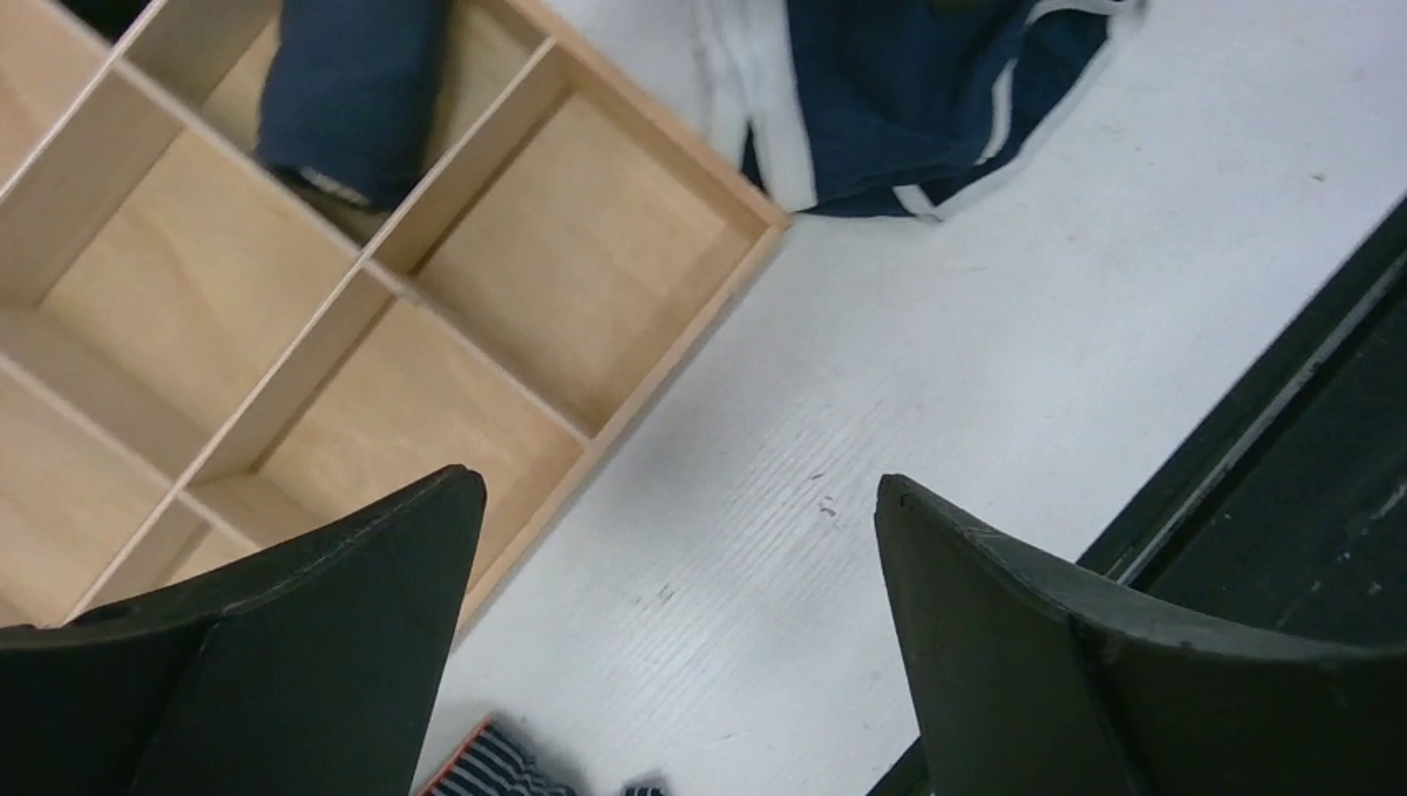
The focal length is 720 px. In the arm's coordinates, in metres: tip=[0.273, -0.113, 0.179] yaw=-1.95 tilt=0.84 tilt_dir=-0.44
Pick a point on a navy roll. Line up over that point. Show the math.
Navy roll: pixel (357, 92)
Going straight down, the gripper lands at: (663, 425)
Gap right in the image ≈ -0.112 m
Gap up in the image ≈ 0.124 m
Image right, in the arm's axes = (cos(yaw), sin(yaw)) = (cos(-1.95), sin(-1.95)) = (-0.370, -0.929)
Image up, in the arm's axes = (-sin(yaw), cos(yaw)) = (0.929, -0.370)
Move = gap right · image right + gap up · image up = -0.112 · (-0.370, -0.929) + 0.124 · (0.929, -0.370) = (0.157, 0.058) m
Goal = tip + move = (0.273, -0.113) + (0.157, 0.058) = (0.430, -0.055) m
Distance to move = √(0.157² + 0.058²) = 0.167 m
Already lined up (within 0.02 m)? 0.167 ≥ 0.02, so no
